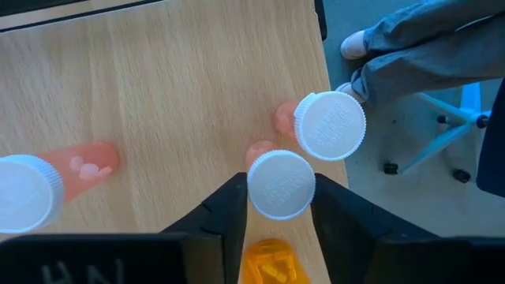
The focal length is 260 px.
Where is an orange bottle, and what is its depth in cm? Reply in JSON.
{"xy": [268, 264], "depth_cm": 15.4}
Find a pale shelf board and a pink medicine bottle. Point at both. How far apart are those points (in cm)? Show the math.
Pale shelf board: pixel (174, 94), depth ≈ 14.5 cm
Pink medicine bottle: pixel (281, 183), depth ≈ 9.6 cm
Offset across the image ≈ 7.0 cm
Depth offset = 14.5 - 9.6 = 4.9 cm
Straight-line distance = √(offset across the image² + depth offset²) = √(7.0² + 4.9²) = 8.5 cm
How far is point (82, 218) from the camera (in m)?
0.149
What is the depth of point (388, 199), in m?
1.134
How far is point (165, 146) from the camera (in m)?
0.148
